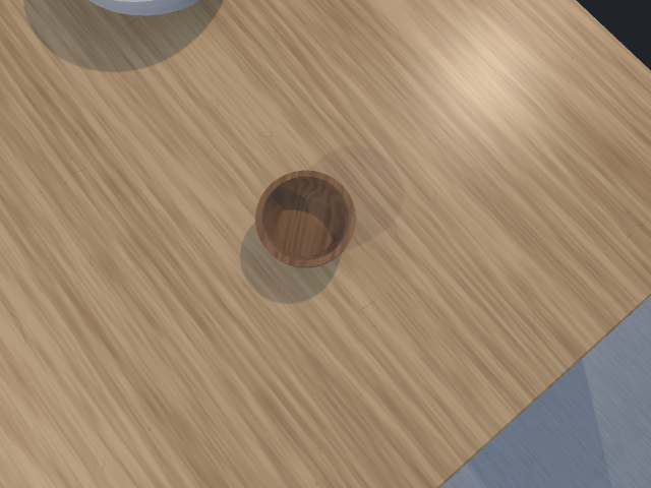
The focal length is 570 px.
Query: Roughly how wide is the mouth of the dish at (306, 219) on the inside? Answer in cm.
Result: 6.5
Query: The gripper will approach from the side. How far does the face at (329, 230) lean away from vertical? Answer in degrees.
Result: 90
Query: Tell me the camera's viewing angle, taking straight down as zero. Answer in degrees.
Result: 14
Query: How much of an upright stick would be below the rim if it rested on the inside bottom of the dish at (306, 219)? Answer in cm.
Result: 2.6
